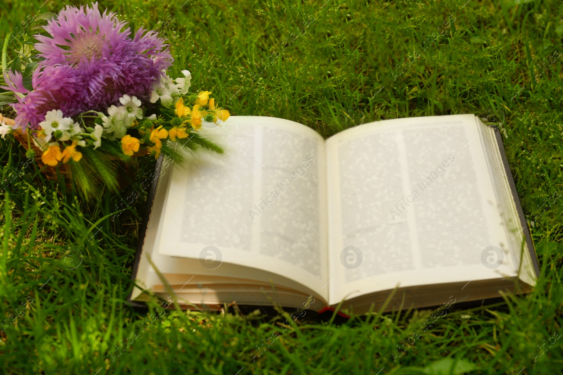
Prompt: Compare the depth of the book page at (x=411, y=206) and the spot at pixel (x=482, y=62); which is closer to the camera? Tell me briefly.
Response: The book page at (x=411, y=206), I think.

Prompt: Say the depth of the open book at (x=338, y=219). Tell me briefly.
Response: Maybe 0.527 metres.

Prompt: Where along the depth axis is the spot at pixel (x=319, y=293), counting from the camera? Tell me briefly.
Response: 0.491 metres from the camera.

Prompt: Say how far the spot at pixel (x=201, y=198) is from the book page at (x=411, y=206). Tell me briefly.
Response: Looks like 0.174 metres.

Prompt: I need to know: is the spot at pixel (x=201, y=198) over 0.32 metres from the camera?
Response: Yep.

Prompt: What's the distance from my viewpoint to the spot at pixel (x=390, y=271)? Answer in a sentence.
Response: It's roughly 0.483 metres from the lens.

